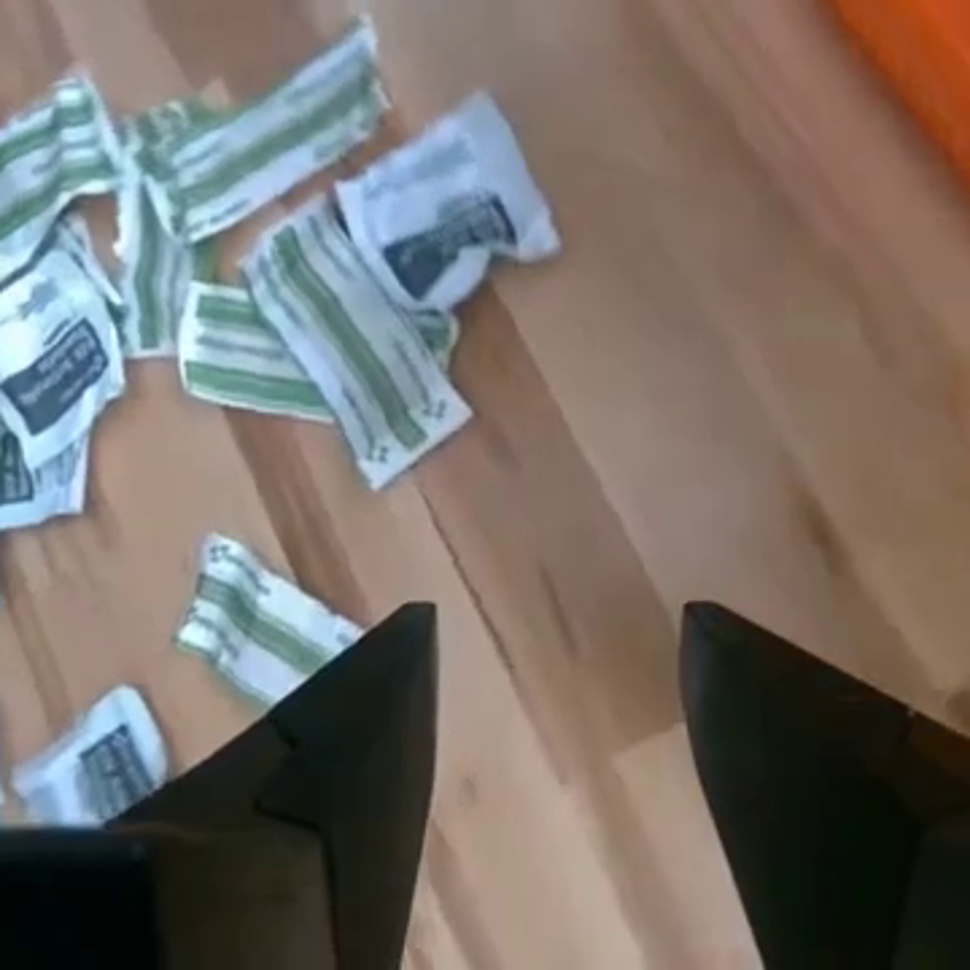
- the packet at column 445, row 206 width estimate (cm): 5
